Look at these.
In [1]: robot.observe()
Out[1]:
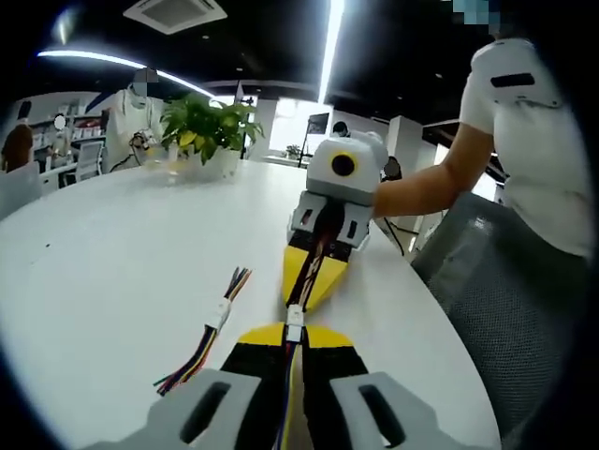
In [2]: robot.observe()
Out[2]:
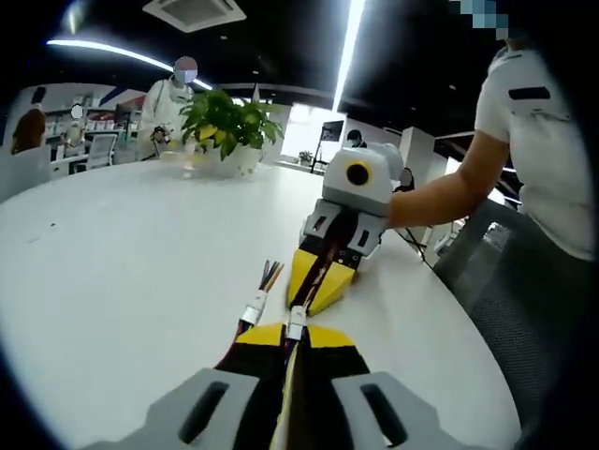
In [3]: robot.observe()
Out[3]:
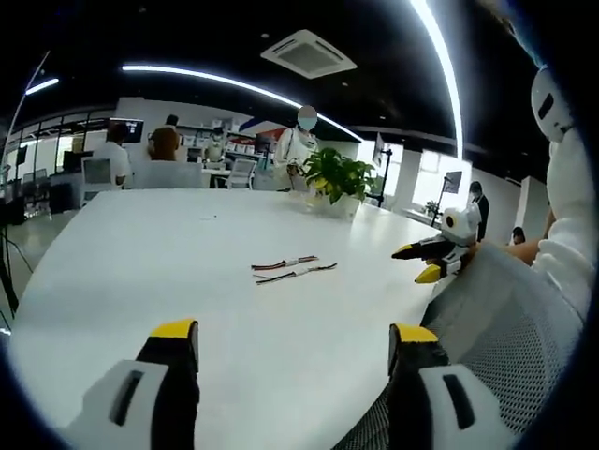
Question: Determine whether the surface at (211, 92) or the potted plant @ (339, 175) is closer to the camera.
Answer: potted plant @ (339, 175)

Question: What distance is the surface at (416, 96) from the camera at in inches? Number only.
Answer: 92.7

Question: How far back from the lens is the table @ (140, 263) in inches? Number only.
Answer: 10.3

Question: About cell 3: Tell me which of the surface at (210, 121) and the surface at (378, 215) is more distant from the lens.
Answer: surface at (210, 121)

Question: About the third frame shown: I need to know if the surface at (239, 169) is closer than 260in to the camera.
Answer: Yes

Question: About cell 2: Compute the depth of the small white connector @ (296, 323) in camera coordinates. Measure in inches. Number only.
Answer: 4.8

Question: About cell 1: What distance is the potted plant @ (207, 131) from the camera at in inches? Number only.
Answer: 20.2

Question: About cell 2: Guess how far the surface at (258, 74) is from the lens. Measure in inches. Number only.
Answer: 135.0

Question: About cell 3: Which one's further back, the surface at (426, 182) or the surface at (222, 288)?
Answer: surface at (426, 182)

